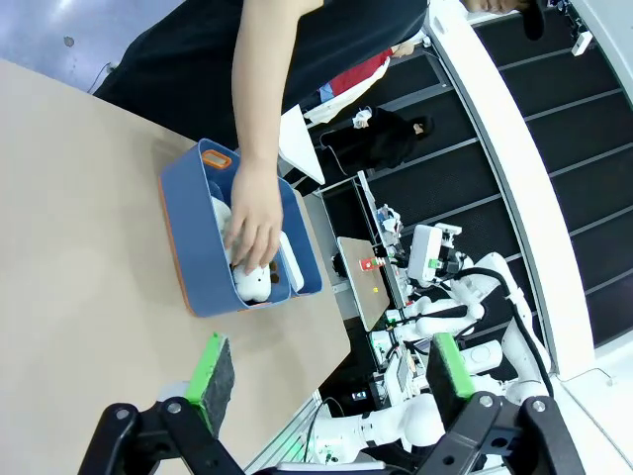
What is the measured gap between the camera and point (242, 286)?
0.615 m

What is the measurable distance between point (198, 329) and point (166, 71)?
1.531 ft

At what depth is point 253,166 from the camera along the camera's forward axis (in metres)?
0.521

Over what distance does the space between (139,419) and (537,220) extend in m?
4.936

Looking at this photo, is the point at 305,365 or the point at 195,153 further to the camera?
the point at 305,365

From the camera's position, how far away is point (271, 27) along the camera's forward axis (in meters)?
0.482

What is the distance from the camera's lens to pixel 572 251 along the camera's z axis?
12.749ft

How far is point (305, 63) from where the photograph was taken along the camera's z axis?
0.646 metres

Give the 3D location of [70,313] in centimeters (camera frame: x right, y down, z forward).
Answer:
(-26.2, 7.5, 31.7)

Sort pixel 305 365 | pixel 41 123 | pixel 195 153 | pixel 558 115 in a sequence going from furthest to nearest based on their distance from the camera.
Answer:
pixel 558 115
pixel 305 365
pixel 195 153
pixel 41 123

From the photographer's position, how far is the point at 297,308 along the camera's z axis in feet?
2.915

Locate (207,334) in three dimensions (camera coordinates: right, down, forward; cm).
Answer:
(-16.9, 14.4, 53.1)

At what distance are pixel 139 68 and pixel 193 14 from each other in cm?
15.0

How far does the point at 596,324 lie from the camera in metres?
3.764

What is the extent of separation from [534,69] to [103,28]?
195.21 inches

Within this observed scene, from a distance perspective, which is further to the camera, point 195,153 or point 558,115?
point 558,115

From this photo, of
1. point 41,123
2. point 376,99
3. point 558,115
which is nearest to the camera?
point 41,123

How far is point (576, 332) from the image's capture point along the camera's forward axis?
3.864 metres

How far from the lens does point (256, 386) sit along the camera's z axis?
601 millimetres

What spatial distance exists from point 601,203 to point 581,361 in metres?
2.177

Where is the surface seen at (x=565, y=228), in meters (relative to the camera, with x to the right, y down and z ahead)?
(3.261, -0.193, 3.911)

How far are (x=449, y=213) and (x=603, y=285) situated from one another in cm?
247.9

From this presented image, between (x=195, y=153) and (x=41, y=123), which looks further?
(x=195, y=153)
